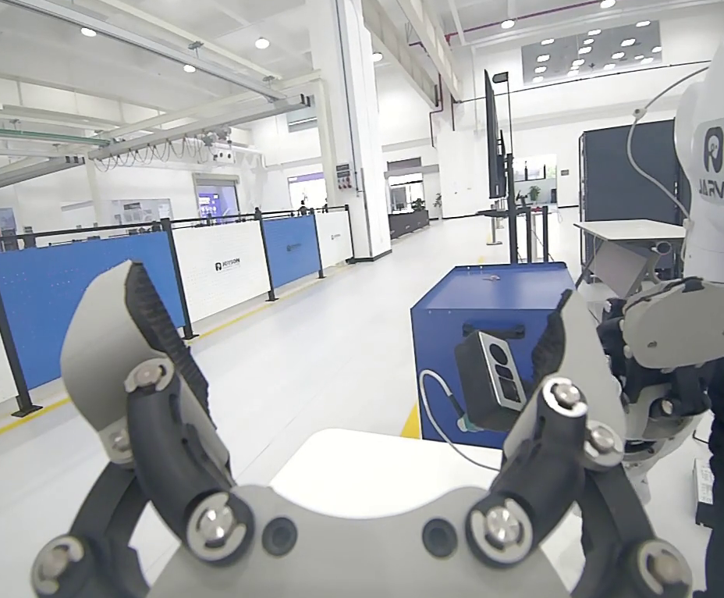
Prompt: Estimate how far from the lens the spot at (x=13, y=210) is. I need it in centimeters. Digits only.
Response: 508.9

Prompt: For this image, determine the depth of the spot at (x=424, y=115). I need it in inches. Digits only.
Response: 283.4

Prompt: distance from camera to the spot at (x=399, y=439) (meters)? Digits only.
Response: 0.789

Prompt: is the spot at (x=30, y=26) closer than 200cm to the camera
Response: no

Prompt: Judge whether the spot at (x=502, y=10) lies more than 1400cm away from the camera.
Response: no

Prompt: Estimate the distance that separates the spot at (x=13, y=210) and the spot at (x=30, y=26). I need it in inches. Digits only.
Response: 101.4

